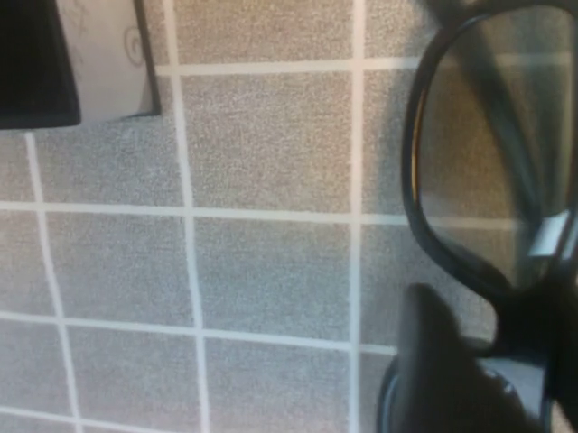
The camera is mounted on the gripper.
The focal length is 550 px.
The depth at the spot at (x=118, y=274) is 173 millimeters.
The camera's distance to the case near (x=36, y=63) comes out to 119 millimeters.
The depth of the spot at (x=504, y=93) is 130 millimeters.
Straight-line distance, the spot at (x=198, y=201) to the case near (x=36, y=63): 56 millimeters.
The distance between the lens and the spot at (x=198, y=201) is 159 millimeters.
